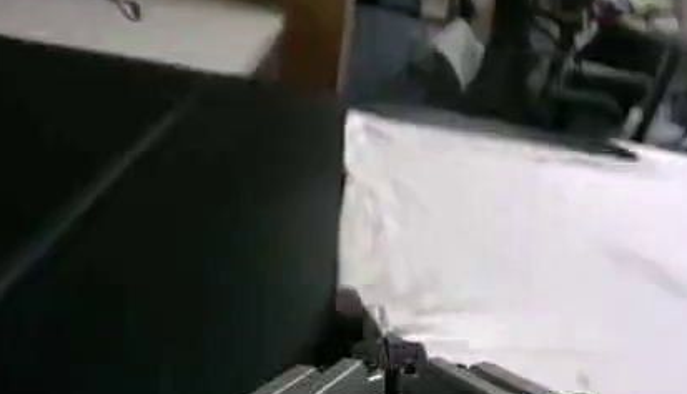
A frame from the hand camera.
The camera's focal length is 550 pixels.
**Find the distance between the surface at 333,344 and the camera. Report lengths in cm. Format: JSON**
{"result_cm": 32.4}

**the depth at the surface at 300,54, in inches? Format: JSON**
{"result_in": 49.7}

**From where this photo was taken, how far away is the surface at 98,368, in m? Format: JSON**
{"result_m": 0.281}

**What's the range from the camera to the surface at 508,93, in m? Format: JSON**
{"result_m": 1.735}

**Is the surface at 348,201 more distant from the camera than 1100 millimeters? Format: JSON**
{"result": false}

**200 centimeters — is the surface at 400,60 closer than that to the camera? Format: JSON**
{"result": false}

